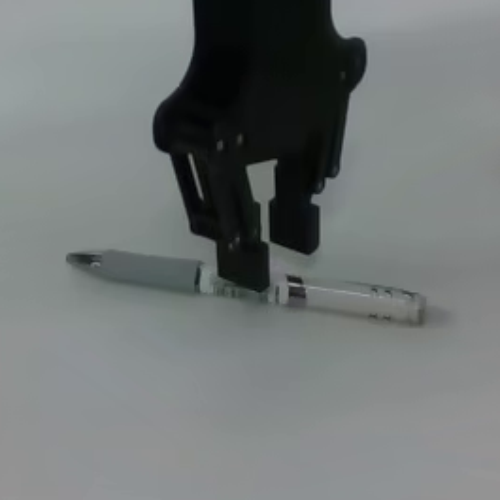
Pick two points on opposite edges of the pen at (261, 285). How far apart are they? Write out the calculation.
Actual size ≈ 14.1 cm
Opposite edges: (67, 257), (425, 309)
Size in the image = √((425 − 67)² + (309 − 257)²) = 362 px
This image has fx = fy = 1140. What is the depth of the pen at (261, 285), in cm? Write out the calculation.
Distance = focal length × actual size / size in the image = 1140 × 14.1 / 362 = 44.4 cm
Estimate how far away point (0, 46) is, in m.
0.607
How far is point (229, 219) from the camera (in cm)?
38.7
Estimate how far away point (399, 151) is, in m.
0.507
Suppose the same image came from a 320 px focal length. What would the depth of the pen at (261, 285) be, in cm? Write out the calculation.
Distance = focal length × actual size / size in the image = 320 × 14.1 / 362 = 12.5 cm
